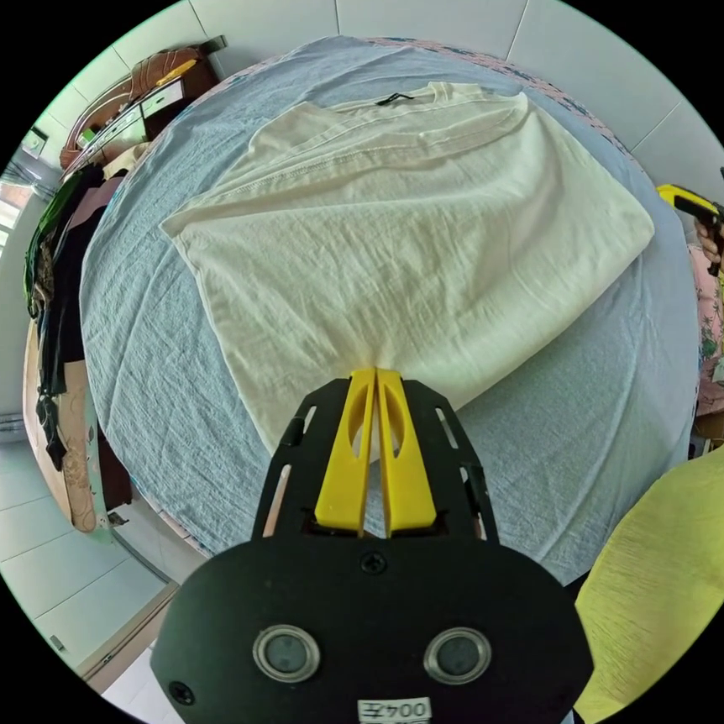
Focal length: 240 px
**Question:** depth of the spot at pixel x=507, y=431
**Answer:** About 228 millimeters

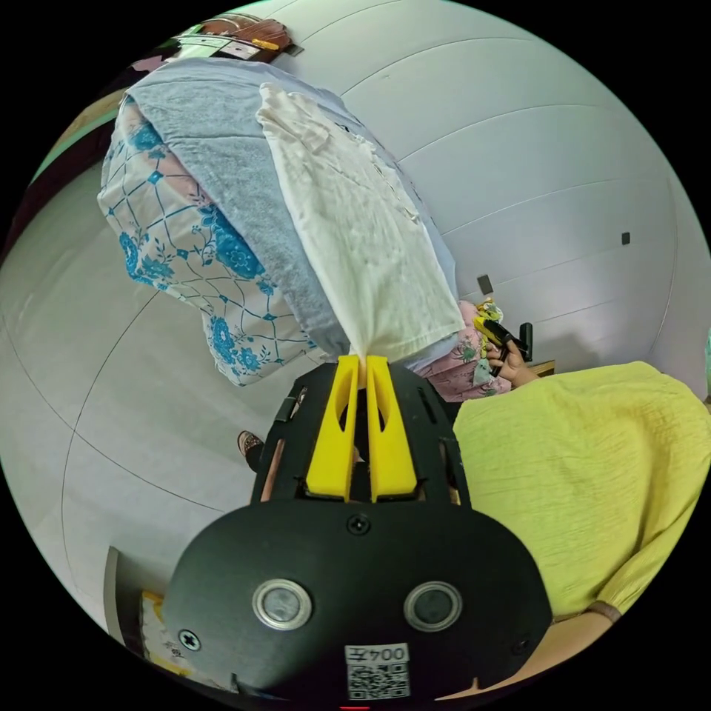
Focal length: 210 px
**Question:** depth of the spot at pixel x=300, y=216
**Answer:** About 239 millimeters

